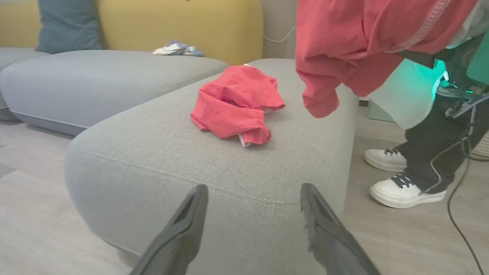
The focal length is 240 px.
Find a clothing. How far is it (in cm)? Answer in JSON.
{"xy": [240, 94], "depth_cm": 43.7}
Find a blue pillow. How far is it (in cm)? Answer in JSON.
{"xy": [69, 15], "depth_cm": 137.1}
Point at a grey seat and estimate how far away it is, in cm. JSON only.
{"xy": [69, 88], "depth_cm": 99.4}
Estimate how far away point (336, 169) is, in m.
0.42
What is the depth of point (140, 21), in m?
1.36
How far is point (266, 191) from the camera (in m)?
0.34
